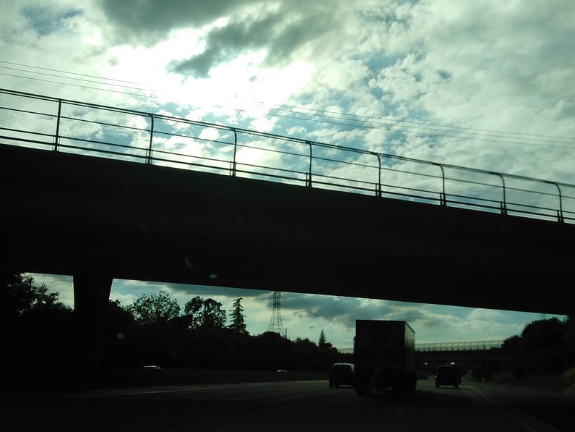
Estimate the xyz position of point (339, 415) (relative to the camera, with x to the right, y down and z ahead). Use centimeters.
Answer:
(162, 616, 2015)

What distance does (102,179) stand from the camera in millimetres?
25026

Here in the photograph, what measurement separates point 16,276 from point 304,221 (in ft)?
154

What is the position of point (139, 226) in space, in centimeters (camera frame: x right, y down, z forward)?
(-582, 43, 2622)

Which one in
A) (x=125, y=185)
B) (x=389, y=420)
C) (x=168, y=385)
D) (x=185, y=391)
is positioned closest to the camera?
(x=389, y=420)

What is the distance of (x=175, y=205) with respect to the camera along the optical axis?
2616 centimetres

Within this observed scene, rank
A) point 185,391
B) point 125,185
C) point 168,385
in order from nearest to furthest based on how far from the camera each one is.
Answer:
point 125,185
point 185,391
point 168,385

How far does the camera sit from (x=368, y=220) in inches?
1077

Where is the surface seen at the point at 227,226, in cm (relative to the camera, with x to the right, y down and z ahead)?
(-240, 43, 2646)

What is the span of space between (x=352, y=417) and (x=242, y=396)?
479 inches

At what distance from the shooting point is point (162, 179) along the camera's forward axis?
2550 cm

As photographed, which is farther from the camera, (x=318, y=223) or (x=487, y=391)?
(x=487, y=391)

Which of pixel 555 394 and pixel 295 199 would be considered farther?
pixel 555 394

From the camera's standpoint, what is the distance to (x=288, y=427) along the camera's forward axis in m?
15.8

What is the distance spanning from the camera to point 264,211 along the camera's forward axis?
26786 millimetres

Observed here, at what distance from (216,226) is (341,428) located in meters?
12.3

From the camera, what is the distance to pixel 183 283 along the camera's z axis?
3975cm

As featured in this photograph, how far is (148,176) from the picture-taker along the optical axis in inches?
1001

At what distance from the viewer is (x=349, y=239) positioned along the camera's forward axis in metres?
27.5

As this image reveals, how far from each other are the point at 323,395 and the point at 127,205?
1501 cm

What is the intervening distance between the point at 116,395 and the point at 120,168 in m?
9.96

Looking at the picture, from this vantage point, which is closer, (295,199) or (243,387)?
(295,199)

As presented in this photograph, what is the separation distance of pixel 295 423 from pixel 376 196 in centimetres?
1296
